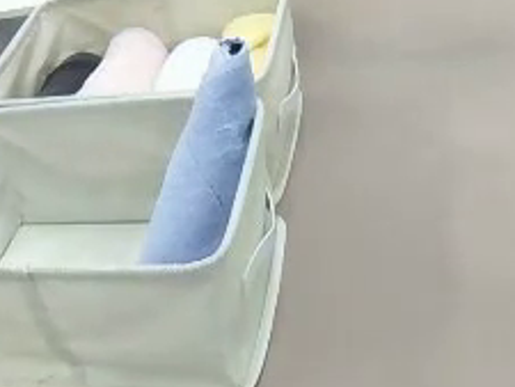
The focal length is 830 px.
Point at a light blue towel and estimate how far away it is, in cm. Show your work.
Location: (202, 177)
Opposite edges: (176, 147), (241, 168)
Size in the image = √((241 − 176)² + (168 − 147)²) = 68 px
Real size ≈ 5.4 cm
Distance from the camera = focal length × real size ÷ size in the image = 830 × 5.4 ÷ 68 = 65.9 cm
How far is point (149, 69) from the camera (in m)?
0.857
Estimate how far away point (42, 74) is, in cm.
89.9
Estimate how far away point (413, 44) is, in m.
0.937
